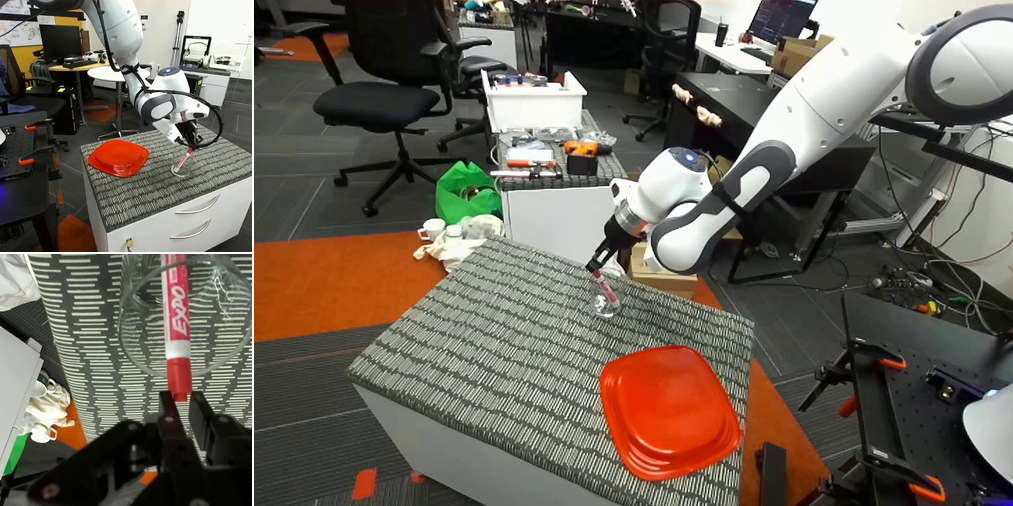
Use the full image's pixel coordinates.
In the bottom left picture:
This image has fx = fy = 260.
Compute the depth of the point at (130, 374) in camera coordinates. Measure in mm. 295 millimetres
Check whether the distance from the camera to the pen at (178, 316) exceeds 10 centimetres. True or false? True
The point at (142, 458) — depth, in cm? 12 centimetres
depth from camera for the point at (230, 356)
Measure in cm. 27 centimetres
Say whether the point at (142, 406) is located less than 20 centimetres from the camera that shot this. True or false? False
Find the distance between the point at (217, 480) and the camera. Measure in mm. 88 millimetres
